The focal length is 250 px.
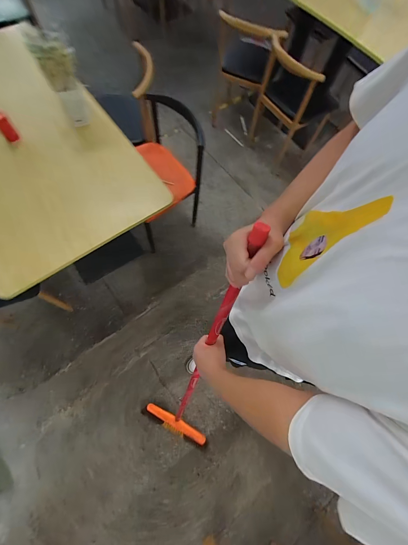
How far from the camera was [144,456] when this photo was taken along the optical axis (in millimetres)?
1143

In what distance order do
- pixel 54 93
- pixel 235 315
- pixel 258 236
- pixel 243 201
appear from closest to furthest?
pixel 258 236
pixel 235 315
pixel 54 93
pixel 243 201

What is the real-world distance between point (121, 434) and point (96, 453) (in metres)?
0.127

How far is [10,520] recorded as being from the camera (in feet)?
3.415

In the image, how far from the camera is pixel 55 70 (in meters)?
0.744

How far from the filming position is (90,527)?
1.053 metres

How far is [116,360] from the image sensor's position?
129.0cm

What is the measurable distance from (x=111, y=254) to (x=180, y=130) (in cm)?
115.1

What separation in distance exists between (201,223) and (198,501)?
1417mm

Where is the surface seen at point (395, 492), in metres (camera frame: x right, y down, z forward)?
(0.147, 0.168, 0.189)

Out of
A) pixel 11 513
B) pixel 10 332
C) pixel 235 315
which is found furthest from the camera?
pixel 10 332

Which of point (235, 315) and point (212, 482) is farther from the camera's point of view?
point (212, 482)

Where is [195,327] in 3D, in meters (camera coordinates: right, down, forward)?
(-0.049, 0.308, 1.375)

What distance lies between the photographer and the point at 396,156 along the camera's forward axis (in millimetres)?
218

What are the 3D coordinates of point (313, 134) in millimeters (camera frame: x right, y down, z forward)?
(740, -939, 1679)

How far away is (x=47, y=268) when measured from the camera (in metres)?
0.735

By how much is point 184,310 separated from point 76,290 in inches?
23.94

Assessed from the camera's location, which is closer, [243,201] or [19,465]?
[19,465]

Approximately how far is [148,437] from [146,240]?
1022 millimetres

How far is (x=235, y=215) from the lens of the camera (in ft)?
5.365

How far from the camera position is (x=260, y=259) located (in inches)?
13.78

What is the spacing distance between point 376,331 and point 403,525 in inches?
5.54
